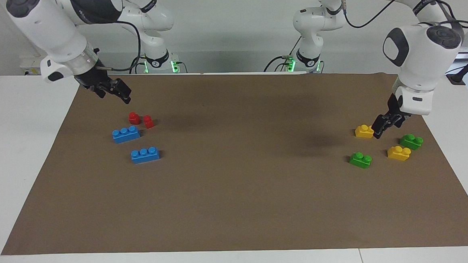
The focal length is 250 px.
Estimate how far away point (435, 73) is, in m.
0.57
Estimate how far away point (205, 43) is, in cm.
183.4
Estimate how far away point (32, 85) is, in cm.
116.9
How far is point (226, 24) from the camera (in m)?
1.71
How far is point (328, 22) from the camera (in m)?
1.13
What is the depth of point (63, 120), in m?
1.06
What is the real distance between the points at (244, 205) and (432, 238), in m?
0.63
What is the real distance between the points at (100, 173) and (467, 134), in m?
1.53
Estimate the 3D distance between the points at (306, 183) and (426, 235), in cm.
41.4
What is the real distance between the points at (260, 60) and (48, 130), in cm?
147.3
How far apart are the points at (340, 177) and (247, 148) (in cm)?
37.0
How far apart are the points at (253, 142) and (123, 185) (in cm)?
51.8
